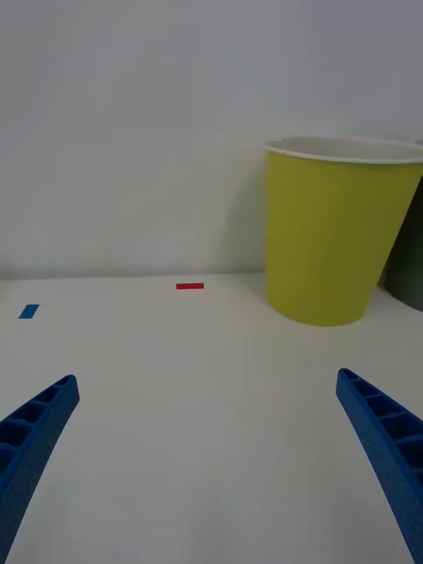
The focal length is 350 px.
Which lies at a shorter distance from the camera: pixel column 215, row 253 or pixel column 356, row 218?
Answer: pixel column 356, row 218
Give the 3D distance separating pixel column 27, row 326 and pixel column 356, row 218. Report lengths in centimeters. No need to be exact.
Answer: 45 centimeters
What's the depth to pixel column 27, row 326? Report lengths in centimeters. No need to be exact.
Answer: 48 centimeters
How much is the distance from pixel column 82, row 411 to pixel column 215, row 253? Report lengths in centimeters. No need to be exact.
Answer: 35 centimeters
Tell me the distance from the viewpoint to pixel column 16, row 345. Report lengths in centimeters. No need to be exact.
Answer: 44 centimeters
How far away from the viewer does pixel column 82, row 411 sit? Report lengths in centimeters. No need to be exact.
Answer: 35 centimeters
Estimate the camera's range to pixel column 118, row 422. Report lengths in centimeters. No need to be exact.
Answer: 34 centimeters
